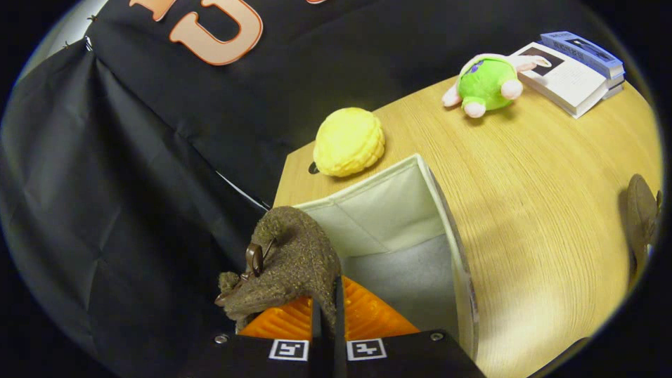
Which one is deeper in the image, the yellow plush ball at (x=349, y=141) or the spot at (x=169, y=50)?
The spot at (x=169, y=50).
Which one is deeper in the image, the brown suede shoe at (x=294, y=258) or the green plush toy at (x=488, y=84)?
The green plush toy.
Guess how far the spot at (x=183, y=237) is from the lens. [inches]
Around 24.4 in.
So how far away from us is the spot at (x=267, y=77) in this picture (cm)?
Around 60.5 cm.
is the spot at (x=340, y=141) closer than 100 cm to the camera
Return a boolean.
True
